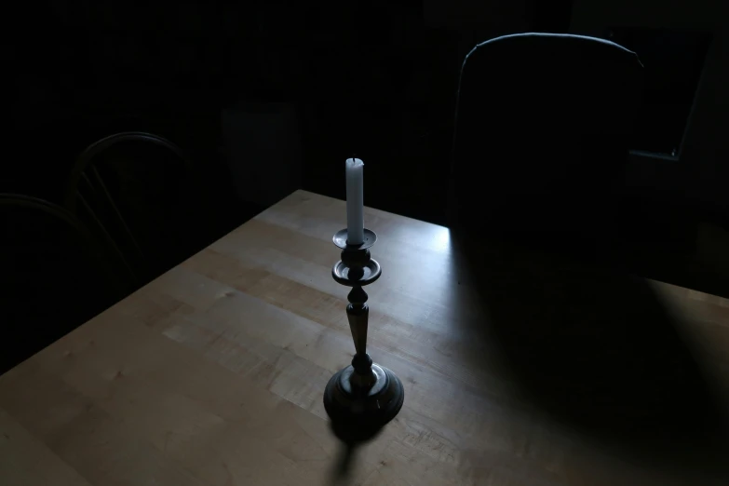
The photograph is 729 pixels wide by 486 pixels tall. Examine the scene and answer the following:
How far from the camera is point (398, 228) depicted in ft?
3.75

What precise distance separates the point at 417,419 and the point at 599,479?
23 cm

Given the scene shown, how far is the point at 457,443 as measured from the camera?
0.67 metres

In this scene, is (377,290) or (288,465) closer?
(288,465)

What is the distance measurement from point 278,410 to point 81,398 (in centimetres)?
29

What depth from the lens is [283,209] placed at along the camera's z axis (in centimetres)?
122

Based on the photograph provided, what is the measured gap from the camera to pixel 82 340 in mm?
828

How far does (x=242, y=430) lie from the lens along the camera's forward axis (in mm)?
686

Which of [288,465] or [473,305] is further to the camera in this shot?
[473,305]

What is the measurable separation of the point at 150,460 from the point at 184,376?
142mm

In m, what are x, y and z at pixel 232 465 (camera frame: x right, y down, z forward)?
(-0.17, 0.28, 0.64)

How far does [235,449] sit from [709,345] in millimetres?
744

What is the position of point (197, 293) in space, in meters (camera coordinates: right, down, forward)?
(-0.31, 0.09, 0.94)

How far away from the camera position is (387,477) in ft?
2.06

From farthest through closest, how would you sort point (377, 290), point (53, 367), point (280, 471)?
point (377, 290), point (53, 367), point (280, 471)

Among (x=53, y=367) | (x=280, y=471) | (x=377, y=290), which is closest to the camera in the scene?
(x=280, y=471)

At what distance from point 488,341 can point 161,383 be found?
0.52m

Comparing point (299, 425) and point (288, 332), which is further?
point (288, 332)

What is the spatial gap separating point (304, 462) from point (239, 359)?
0.72 feet

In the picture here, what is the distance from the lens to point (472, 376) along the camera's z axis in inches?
30.2

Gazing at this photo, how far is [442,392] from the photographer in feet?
2.43

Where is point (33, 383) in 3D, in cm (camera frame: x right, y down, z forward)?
(-49, 21, 75)

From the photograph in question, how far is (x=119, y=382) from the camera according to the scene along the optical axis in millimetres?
754
